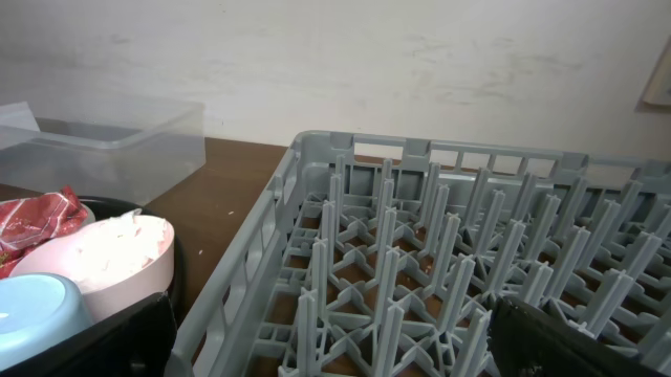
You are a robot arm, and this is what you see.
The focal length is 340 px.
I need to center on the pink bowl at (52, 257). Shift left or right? Left
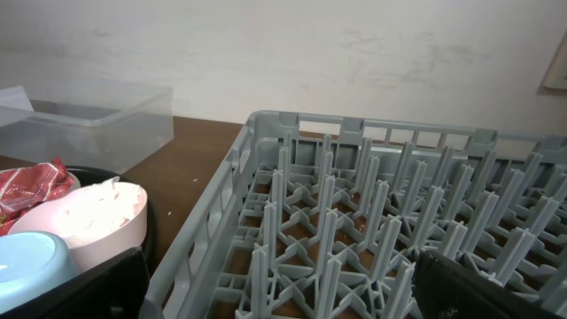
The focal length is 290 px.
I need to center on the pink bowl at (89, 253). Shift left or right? Left
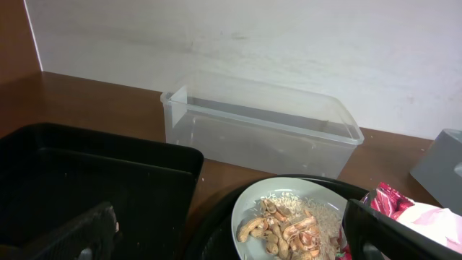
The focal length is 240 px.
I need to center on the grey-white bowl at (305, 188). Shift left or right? Right
